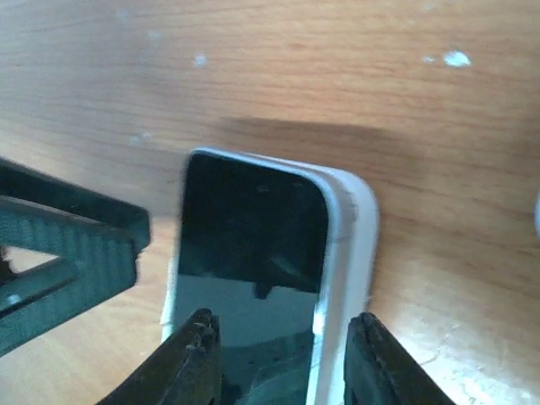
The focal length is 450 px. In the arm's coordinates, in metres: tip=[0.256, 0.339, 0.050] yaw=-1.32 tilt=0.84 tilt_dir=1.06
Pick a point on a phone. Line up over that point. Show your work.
Phone: at (251, 224)
Going straight down, the gripper lands at: (361, 301)
Offset right in the image: about -0.030 m
Offset up in the image: about 0.020 m
Image right, in the arm's axes = (cos(yaw), sin(yaw)) = (cos(-1.32), sin(-1.32)) = (0.248, -0.969)
Image up, in the arm's axes = (-sin(yaw), cos(yaw)) = (0.969, 0.248)
Move = offset right * image right + offset up * image up = -0.030 * (0.248, -0.969) + 0.020 * (0.969, 0.248) = (0.012, 0.034) m
Target = tip + move = (0.256, 0.339) + (0.012, 0.034) = (0.268, 0.373) m
Distance to move = sqrt(0.012^2 + 0.034^2) = 0.036 m
Lined up already (within 0.02 m)? 0.036 >= 0.02, so no
